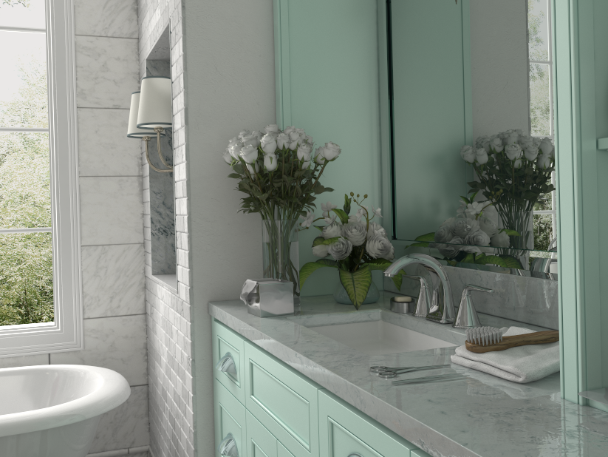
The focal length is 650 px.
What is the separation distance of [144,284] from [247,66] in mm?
1555

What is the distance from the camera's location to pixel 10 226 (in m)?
7.97

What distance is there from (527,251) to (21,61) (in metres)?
7.66

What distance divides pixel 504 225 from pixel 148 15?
2.09 metres

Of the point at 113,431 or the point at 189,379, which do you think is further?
the point at 113,431

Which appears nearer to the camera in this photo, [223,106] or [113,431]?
[223,106]

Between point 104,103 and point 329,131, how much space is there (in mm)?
1501

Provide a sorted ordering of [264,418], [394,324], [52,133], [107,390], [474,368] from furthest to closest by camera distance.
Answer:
[52,133], [107,390], [394,324], [264,418], [474,368]

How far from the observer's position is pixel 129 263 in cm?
353

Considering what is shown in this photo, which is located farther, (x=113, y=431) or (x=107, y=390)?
(x=113, y=431)

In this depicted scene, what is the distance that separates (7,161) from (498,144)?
7319 millimetres

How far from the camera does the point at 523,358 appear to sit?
1350 millimetres

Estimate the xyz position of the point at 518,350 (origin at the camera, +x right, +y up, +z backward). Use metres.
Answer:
(0.46, -0.26, -1.41)

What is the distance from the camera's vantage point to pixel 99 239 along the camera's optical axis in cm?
347

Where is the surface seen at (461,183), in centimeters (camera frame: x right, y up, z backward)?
(52, 15, -216)

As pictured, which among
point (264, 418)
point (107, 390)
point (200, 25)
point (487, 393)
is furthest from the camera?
point (107, 390)

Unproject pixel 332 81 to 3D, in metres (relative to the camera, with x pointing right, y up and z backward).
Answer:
(0.11, 0.58, -2.57)

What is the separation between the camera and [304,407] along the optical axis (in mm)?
1590

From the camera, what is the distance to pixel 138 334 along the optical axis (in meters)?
3.56

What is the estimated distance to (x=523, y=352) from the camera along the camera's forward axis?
4.61 feet

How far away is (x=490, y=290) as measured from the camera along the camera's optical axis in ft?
5.73

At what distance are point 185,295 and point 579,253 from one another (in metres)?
1.69

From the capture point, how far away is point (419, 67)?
2.37 meters
